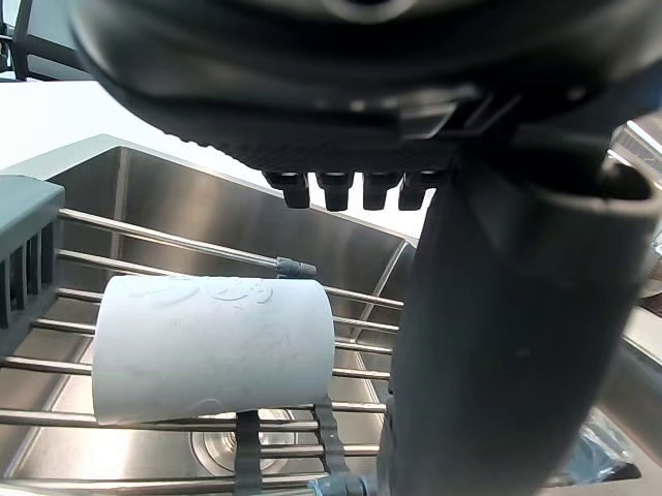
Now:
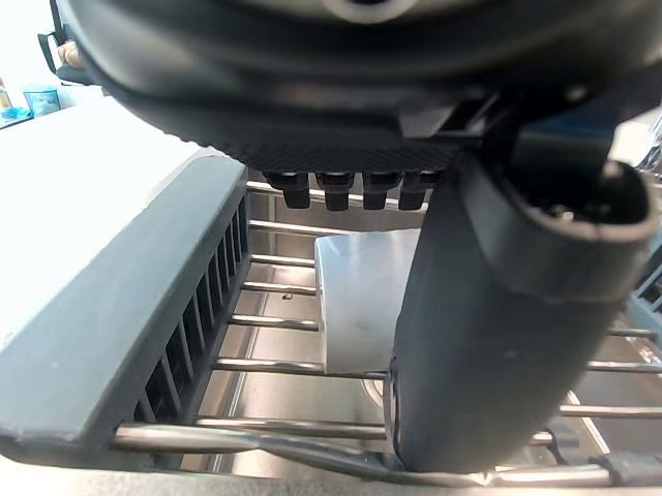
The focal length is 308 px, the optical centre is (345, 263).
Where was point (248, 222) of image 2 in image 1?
[57, 252]
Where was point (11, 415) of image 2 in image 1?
out of view
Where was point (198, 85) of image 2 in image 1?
on the gripper
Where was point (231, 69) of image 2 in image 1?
on the gripper
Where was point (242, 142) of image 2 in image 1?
on the gripper
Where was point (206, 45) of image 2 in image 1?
on the gripper
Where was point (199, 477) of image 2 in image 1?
out of view
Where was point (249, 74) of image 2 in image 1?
on the gripper
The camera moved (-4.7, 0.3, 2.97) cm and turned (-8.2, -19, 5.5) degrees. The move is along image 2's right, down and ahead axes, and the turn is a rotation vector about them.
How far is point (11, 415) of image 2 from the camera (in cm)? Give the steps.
Same point in image 1: out of view, so can't triangulate
Estimated depth ≈ 7.1 cm
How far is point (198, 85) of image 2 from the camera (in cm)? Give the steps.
Same point in image 1: it moves with the camera, so can't triangulate
Estimated depth ≈ 4.5 cm
